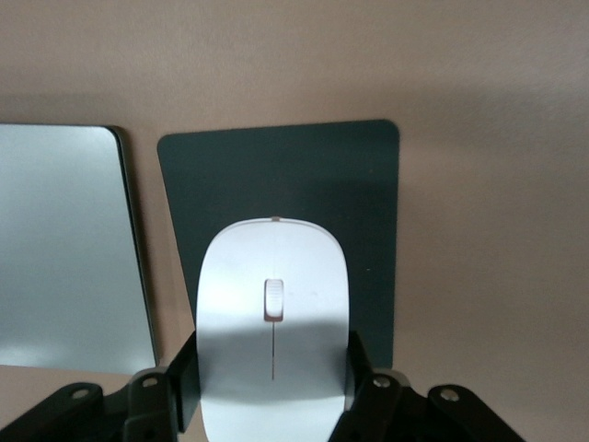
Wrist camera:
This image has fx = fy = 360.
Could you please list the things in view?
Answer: A white mouse, a dark rectangular pad, a flat silver object, black gripper fingers and a tan surface.
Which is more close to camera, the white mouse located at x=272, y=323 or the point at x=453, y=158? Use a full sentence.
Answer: Depth-wise, of the white mouse located at x=272, y=323 and the point at x=453, y=158, the nearer is the white mouse located at x=272, y=323.
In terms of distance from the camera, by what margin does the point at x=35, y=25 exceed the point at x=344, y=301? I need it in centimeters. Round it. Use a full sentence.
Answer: The distance from the camera to the point at x=35, y=25 minus the distance to the point at x=344, y=301 comes out to 9 centimeters.
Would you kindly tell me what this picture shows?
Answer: A white computer mouse sits between black gripper fingers over a dark rectangular pad on a tan surface, with a flat silver object to the left.
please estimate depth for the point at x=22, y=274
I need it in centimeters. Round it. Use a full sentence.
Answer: The camera is separated from the point at x=22, y=274 by 28 centimeters.
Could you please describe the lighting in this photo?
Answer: Dim and uneven, with soft shadows
